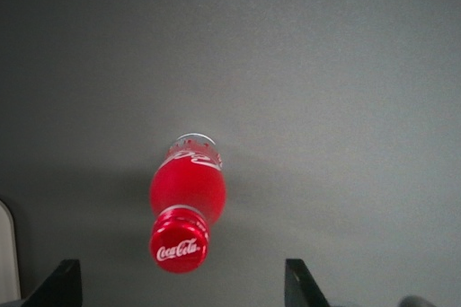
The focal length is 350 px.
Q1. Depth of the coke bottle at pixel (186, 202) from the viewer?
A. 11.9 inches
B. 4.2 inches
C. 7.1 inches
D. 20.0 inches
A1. C. 7.1 inches

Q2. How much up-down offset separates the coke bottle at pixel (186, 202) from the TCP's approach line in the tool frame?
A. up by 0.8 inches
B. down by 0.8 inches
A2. A. up by 0.8 inches

